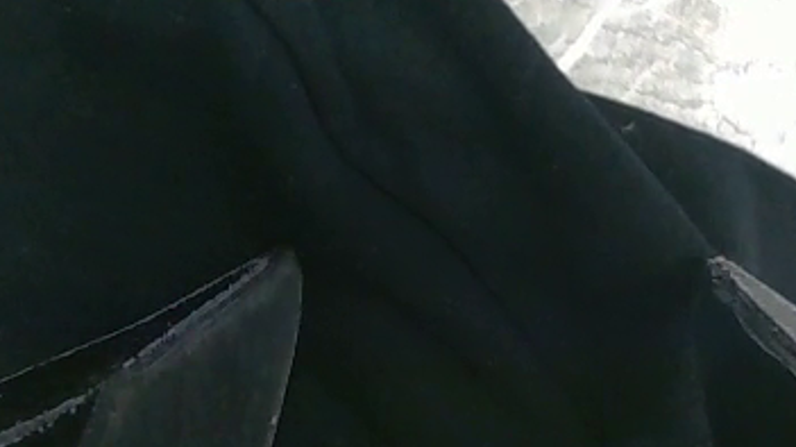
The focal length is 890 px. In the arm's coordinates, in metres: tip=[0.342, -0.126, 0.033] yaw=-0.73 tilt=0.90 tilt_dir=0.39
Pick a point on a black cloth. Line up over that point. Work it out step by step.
Black cloth: pixel (146, 35)
Spot straight below the gripper: (463, 263)
Gap right in the picture ≈ -0.052 m
Gap up in the picture ≈ 0.039 m
Picture right, in the arm's axes = (cos(yaw), sin(yaw)) = (cos(-0.73), sin(-0.73)) = (0.745, -0.667)
Picture up, in the arm's axes = (-sin(yaw), cos(yaw)) = (0.667, 0.745)
Move = gap right × picture right + gap up × picture up = -0.052 × (0.745, -0.667) + 0.039 × (0.667, 0.745) = (-0.013, 0.064) m
New position = tip + move = (0.342, -0.126) + (-0.013, 0.064) = (0.329, -0.062) m
Distance to move = √((-0.013)² + 0.064²) = 0.065 m
Lined up already (within 0.02 m)? 0.065 ≥ 0.02, so no
